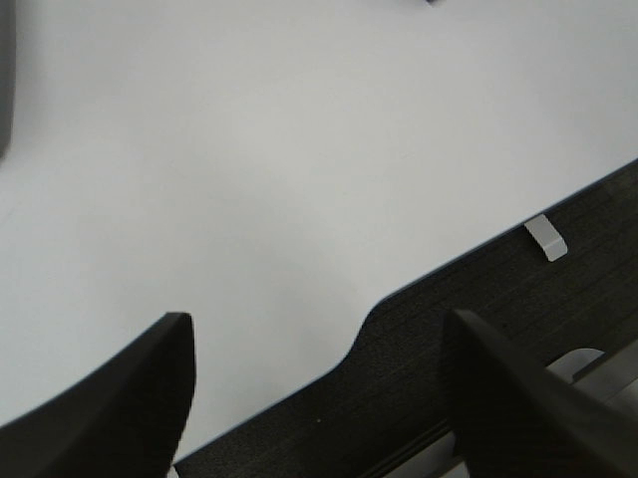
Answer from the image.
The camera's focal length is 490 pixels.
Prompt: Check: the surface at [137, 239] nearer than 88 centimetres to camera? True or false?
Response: True

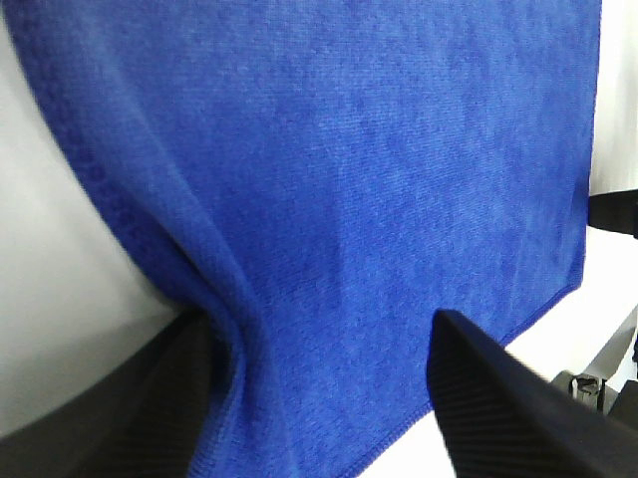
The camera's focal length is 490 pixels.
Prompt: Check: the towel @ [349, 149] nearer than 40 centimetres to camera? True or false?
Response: True

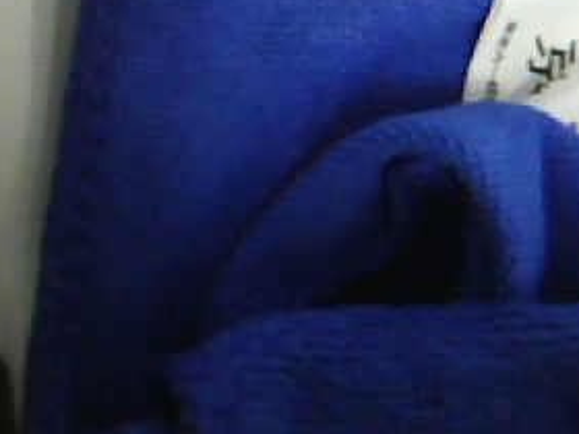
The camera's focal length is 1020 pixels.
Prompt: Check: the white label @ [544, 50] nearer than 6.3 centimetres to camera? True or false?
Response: False

